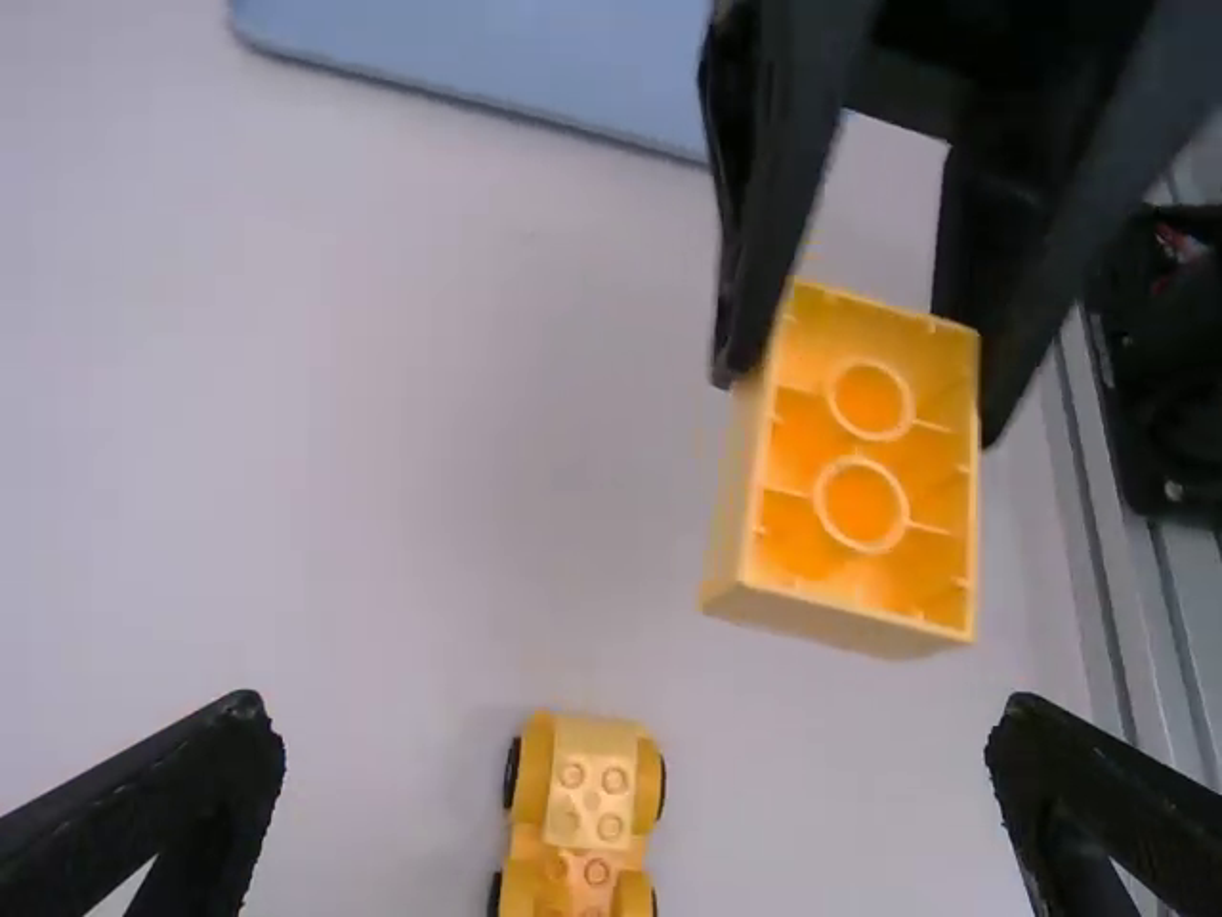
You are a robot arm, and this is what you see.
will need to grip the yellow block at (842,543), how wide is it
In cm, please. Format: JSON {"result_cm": 3.5}
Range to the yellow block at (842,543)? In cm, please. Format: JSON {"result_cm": 9.7}
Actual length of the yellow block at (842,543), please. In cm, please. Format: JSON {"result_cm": 4.9}
